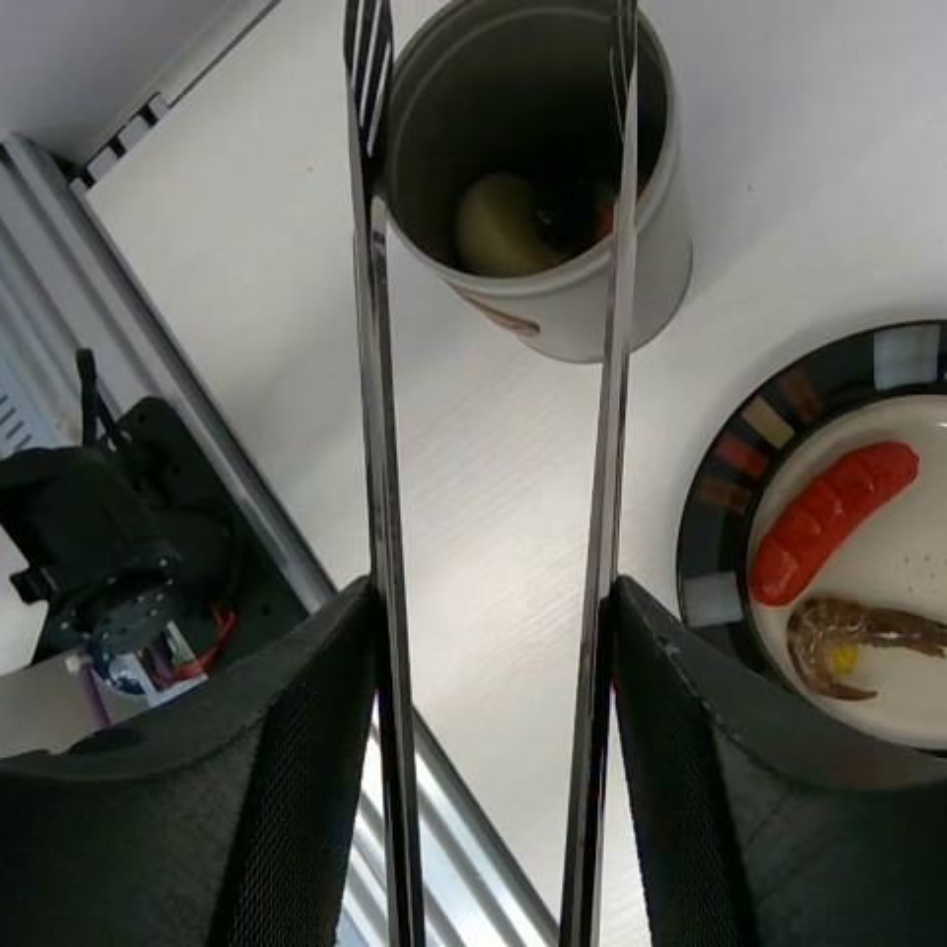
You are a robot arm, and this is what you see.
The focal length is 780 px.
- After a vertical flip (top swapped with bottom), which half of the image would the red sausage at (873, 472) be in, right or left?
- right
- Which way does the red sausage travel if it's shoved inward, toward the photo's middle, left or right?
- left
